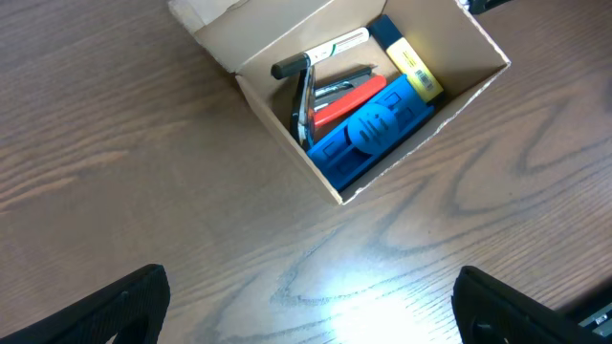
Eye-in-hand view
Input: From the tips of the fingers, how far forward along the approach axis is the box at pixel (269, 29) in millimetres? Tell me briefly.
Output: Around 214 mm forward.
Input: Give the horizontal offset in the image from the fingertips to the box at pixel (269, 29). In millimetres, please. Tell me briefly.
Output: Something like 32 mm to the left.
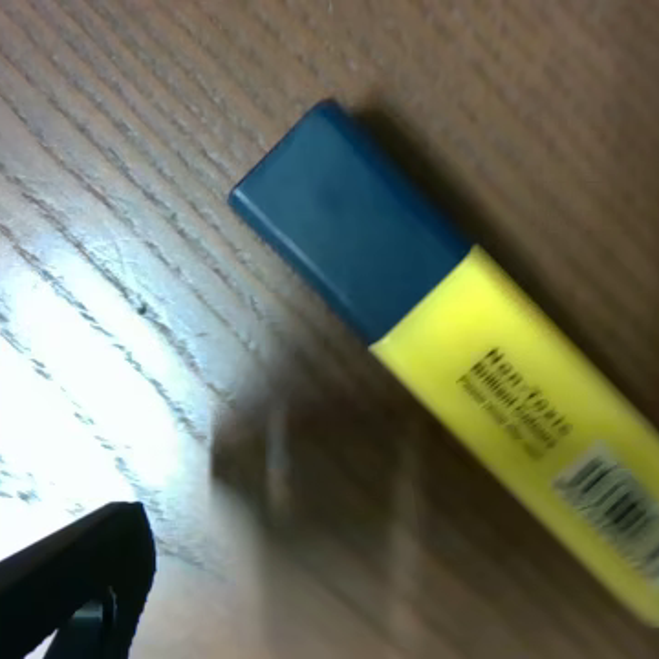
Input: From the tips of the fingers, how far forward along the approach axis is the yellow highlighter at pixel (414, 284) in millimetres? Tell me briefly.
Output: Around 17 mm forward.
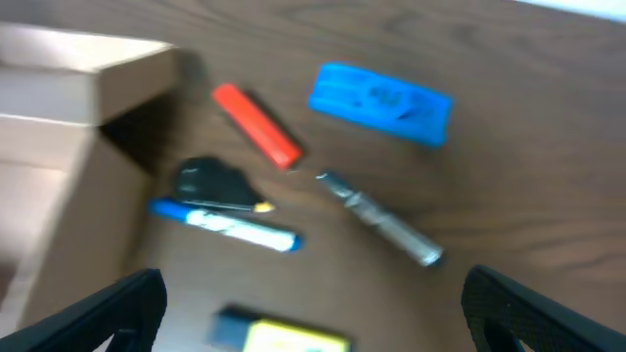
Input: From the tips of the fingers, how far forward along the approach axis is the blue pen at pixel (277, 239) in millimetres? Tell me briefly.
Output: Around 160 mm forward.
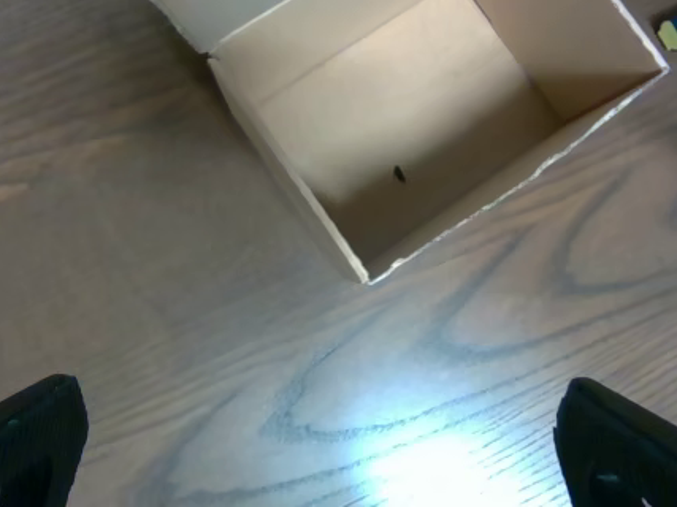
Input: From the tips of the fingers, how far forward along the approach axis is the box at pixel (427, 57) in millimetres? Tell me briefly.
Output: Around 302 mm forward.
